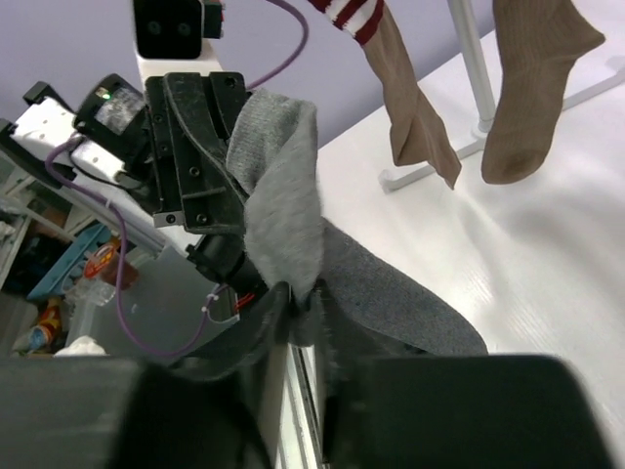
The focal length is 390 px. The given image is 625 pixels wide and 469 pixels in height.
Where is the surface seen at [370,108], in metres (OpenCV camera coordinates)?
(0.119, -0.273, 0.819)

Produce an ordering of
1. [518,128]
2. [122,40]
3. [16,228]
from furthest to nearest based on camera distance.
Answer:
[16,228] → [122,40] → [518,128]

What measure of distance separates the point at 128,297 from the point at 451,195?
723mm

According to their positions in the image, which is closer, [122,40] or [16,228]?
[122,40]

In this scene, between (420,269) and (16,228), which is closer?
(420,269)

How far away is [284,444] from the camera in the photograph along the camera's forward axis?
485 millimetres

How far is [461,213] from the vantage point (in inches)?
21.38

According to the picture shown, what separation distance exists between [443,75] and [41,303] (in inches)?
171.60

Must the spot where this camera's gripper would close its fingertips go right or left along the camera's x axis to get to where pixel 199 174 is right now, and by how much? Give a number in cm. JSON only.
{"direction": "left", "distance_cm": 6.7}

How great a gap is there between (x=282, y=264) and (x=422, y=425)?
0.361 feet

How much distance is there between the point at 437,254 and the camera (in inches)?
20.68

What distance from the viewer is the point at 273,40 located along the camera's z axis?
0.689m

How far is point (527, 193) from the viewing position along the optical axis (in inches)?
19.93

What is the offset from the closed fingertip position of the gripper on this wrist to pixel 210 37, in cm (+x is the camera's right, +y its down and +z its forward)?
(-6.8, -15.9, 11.9)

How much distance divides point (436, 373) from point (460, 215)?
0.546m

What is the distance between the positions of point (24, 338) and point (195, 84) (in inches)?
168.44

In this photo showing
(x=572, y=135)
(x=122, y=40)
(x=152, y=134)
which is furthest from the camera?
(x=122, y=40)

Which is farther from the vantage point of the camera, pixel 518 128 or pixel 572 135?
pixel 572 135

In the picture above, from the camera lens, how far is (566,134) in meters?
0.526

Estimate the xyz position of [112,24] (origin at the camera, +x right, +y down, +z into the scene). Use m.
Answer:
(-0.325, -0.342, 0.615)

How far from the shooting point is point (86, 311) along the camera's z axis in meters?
0.940

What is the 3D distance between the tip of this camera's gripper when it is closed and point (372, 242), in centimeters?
45.6

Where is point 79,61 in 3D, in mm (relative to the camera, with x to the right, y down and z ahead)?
(-394, -296, 640)

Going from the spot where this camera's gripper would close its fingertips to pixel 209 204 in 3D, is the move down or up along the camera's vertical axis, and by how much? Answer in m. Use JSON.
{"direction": "up", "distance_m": 0.040}

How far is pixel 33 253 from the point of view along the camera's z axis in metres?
3.732

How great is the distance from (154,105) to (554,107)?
374 mm

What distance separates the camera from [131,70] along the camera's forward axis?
0.660 m
